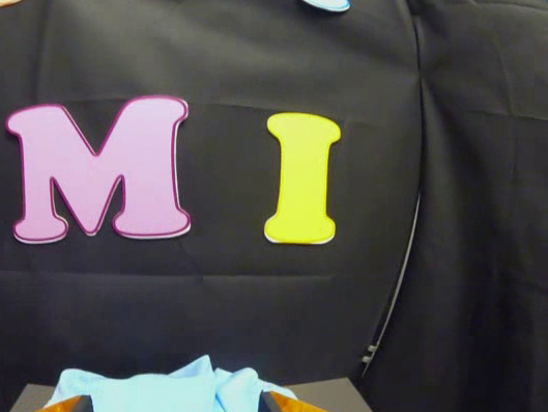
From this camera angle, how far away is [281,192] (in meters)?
0.69

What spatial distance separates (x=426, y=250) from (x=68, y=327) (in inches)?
32.77

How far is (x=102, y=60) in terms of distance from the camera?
1.838ft

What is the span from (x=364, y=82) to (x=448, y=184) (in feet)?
1.07

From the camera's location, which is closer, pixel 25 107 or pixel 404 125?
pixel 25 107

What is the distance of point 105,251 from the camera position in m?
0.58

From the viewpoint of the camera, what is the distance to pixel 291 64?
68.5 centimetres

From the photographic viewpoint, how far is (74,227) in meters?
0.56

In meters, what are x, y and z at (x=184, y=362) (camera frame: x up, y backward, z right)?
(-0.385, -0.639, -0.178)

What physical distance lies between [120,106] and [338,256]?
0.57m

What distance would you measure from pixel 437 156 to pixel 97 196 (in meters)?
0.77

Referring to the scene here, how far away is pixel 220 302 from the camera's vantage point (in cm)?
65.7

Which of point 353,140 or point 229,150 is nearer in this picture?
point 229,150

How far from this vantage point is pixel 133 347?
602mm

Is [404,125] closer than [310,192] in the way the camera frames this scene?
No

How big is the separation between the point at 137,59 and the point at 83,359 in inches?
28.91

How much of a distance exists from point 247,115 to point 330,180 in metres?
0.23

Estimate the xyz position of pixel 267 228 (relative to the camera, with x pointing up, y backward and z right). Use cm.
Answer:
(-5.2, -67.9, -1.2)

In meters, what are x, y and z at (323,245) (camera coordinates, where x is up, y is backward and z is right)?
(-0.093, -0.722, 0.108)

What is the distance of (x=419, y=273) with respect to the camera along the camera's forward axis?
76.7 cm

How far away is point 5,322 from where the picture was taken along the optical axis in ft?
1.66
